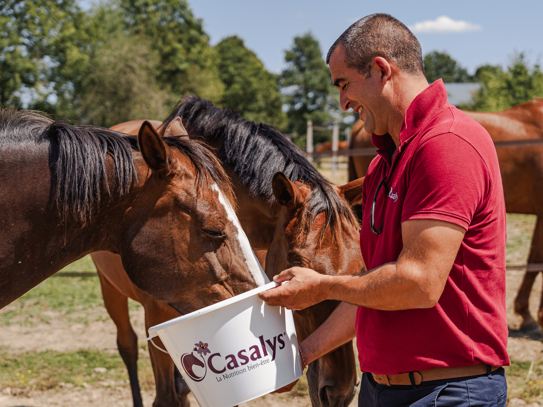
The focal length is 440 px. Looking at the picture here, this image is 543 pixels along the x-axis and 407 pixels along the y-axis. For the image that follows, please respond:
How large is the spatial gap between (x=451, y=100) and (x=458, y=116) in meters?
56.7

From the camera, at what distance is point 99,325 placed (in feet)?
16.3

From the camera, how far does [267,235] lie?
2.40 meters

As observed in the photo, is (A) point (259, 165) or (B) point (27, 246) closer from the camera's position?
(B) point (27, 246)

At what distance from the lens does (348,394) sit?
1.88 m

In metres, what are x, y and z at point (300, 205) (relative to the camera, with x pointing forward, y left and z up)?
(2.06, -0.13, -0.01)

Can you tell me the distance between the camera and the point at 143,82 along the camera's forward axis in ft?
81.5

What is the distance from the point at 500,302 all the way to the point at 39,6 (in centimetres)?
2453

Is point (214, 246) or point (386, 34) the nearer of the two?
point (386, 34)

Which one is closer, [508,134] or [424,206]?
[424,206]

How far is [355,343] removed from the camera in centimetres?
443

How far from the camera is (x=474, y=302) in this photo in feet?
4.02

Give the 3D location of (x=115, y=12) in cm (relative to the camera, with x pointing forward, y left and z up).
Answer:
(2885, 1036, 1270)

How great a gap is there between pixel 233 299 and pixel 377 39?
0.87 meters

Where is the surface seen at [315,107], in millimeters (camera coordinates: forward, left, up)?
(48725, -4800, 10560)

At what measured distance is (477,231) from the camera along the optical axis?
1.19m

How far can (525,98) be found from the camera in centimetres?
1913

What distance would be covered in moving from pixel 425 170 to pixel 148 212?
88cm

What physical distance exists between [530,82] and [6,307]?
68.0 feet

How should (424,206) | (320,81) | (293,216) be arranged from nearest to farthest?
1. (424,206)
2. (293,216)
3. (320,81)

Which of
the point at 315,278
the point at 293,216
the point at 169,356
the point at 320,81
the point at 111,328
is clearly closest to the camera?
the point at 315,278

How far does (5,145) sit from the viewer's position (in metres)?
1.42

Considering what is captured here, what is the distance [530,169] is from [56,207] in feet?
15.9
